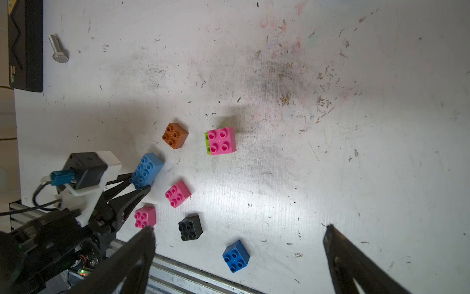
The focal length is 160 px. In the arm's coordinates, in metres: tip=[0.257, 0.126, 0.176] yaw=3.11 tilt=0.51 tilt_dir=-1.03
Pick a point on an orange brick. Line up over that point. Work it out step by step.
Orange brick: at (175, 135)
Spot straight below the gripper: (271, 173)
Error right in the picture ≈ -0.164 m
Error up in the picture ≈ 0.056 m
Picture right, in the arm's axes = (cos(yaw), sin(yaw)) = (cos(3.11), sin(3.11)) = (-1.000, 0.032)
Picture up, in the arm's axes = (-sin(yaw), cos(yaw)) = (-0.032, -1.000)
Move = error right × picture right + error up × picture up = -0.164 × (-1.000, 0.032) + 0.056 × (-0.032, -1.000) = (0.162, -0.061) m
Goal = tip + move = (0.257, 0.126) + (0.162, -0.061) = (0.419, 0.065) m
Distance to move = √(0.162² + (-0.061)²) = 0.173 m
Already lined up (within 0.02 m)? 0.173 ≥ 0.02, so no
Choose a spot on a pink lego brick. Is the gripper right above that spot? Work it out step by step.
Pink lego brick: at (222, 144)
Spot straight below the gripper: (271, 173)
Error right in the picture ≈ -0.056 m
Error up in the picture ≈ 0.045 m
Picture right, in the arm's axes = (cos(yaw), sin(yaw)) = (cos(3.11), sin(3.11)) = (-1.000, 0.032)
Picture up, in the arm's axes = (-sin(yaw), cos(yaw)) = (-0.032, -1.000)
Move = error right × picture right + error up × picture up = -0.056 × (-1.000, 0.032) + 0.045 × (-0.032, -1.000) = (0.055, -0.047) m
Goal = tip + move = (0.257, 0.126) + (0.055, -0.047) = (0.312, 0.079) m
Distance to move = √(0.055² + (-0.047)²) = 0.072 m
Lined up (within 0.02 m)? 0.072 ≥ 0.02, so no
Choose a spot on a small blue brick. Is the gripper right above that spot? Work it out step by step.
Small blue brick: at (235, 255)
Spot straight below the gripper: (271, 173)
Error right in the picture ≈ -0.054 m
Error up in the picture ≈ -0.126 m
Picture right, in the arm's axes = (cos(yaw), sin(yaw)) = (cos(3.11), sin(3.11)) = (-1.000, 0.032)
Picture up, in the arm's axes = (-sin(yaw), cos(yaw)) = (-0.032, -1.000)
Move = error right × picture right + error up × picture up = -0.054 × (-1.000, 0.032) + (-0.126) × (-0.032, -1.000) = (0.058, 0.124) m
Goal = tip + move = (0.257, 0.126) + (0.058, 0.124) = (0.315, 0.250) m
Distance to move = √(0.058² + 0.124²) = 0.137 m
Lined up (within 0.02 m)? 0.137 ≥ 0.02, so no
